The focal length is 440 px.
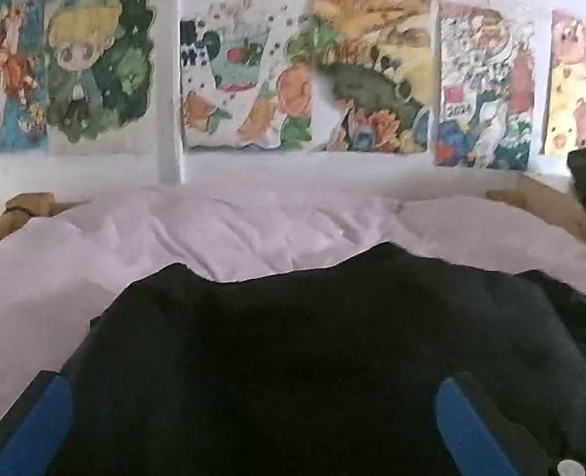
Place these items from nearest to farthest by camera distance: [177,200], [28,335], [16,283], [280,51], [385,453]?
1. [385,453]
2. [28,335]
3. [16,283]
4. [177,200]
5. [280,51]

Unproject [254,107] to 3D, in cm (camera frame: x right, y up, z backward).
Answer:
(-7.4, 25.8, -82.4)

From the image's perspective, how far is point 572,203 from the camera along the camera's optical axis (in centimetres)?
69.5

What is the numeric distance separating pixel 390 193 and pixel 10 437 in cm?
89.9

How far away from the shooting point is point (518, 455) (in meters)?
0.071

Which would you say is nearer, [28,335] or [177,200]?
[28,335]

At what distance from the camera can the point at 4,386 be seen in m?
0.276

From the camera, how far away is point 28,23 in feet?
2.307

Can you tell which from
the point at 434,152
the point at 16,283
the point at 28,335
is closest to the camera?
the point at 28,335

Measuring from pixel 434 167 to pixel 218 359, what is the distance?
2.538 ft

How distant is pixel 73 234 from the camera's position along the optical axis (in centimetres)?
54.6

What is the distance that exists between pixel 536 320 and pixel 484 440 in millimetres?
244

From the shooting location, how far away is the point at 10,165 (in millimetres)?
809

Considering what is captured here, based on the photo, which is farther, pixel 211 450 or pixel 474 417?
pixel 211 450

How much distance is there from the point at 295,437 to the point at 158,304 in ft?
0.496

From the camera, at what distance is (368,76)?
82.3cm

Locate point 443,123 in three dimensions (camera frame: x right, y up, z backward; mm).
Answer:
(327, 244, -869)

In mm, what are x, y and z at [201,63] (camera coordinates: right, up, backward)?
(-174, 342, -782)

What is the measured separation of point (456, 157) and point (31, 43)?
3.119 feet

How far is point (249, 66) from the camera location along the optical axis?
31.26 inches

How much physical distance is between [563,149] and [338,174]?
586mm

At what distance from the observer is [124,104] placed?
0.794m
